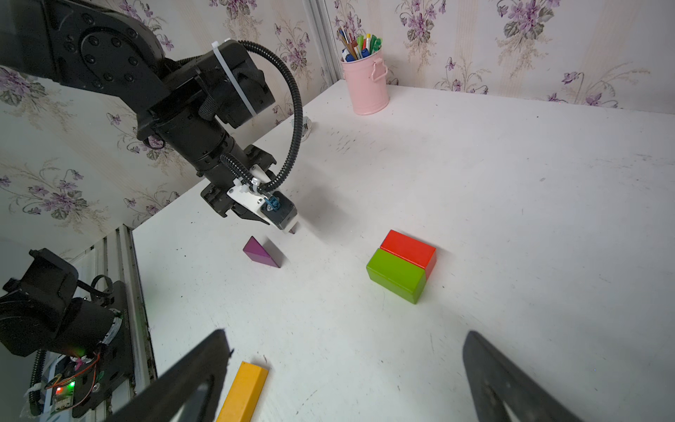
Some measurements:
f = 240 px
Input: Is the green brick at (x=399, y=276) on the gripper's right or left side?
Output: I'd say right.
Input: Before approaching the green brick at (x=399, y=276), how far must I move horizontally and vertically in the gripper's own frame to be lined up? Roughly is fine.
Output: Shift 6 cm right and 9 cm down.
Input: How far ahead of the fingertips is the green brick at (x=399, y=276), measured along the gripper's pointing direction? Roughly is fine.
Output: Around 14 cm forward.
